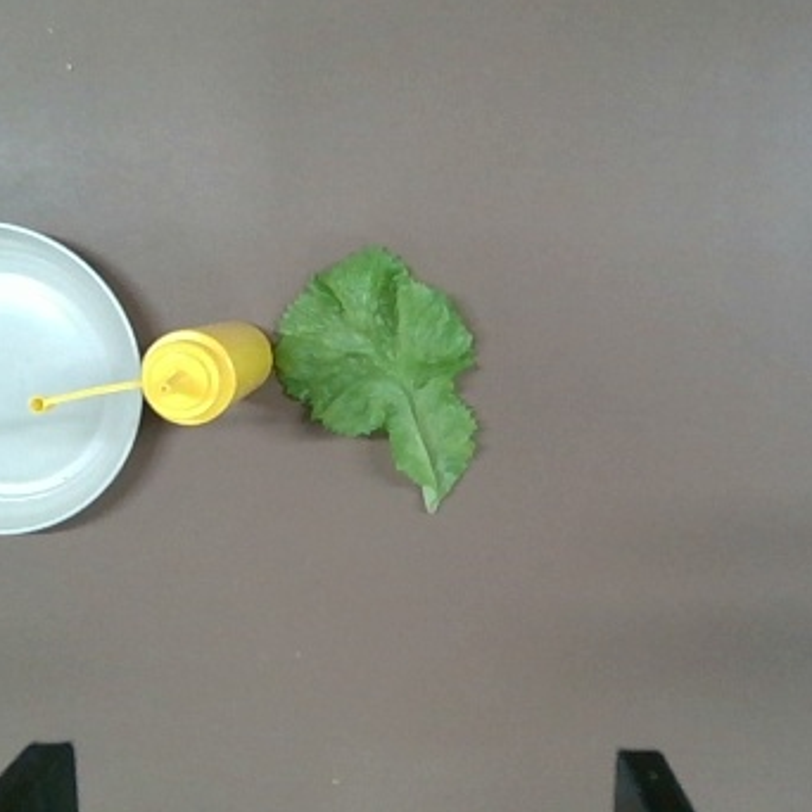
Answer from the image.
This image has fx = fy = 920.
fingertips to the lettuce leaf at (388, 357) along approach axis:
0.430 meters
